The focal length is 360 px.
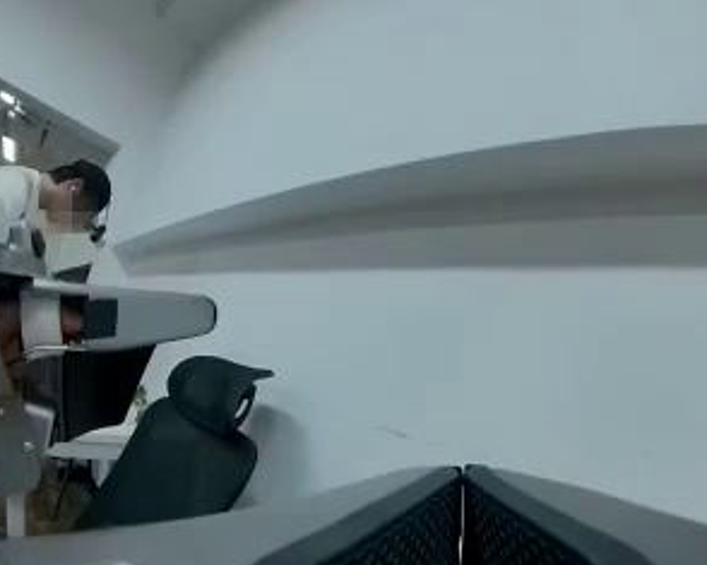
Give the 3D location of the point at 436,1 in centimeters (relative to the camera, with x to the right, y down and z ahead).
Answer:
(17.1, -74.2, 80.8)

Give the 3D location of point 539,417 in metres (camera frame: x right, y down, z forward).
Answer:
(0.294, 0.225, 0.515)

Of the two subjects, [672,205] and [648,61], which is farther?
[672,205]

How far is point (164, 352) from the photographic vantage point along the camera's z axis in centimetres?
155.8

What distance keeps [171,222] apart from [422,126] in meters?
1.179

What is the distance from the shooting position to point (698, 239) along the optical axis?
16.00 inches

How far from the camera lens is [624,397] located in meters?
0.431

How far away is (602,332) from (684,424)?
7.64 inches

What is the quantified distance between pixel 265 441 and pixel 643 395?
899 mm

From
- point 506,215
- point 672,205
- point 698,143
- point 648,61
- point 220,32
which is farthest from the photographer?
point 220,32

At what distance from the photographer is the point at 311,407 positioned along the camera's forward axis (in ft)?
2.865

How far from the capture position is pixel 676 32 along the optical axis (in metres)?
0.363

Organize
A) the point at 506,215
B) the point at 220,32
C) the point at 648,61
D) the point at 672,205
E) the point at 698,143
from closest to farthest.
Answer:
the point at 698,143 < the point at 648,61 < the point at 672,205 < the point at 506,215 < the point at 220,32

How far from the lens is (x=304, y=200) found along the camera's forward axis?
0.952 m

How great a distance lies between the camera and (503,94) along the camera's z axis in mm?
557

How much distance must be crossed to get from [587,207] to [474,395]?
1.329 feet

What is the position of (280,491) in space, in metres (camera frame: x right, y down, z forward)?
(-0.208, 0.522, 0.875)

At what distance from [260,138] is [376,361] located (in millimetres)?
803

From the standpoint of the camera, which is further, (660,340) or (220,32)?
(220,32)

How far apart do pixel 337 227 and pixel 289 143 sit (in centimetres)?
26.9

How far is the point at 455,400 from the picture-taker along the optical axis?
2.060 feet

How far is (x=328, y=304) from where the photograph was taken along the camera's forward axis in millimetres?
933

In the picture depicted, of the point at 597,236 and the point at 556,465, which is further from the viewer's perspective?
the point at 597,236
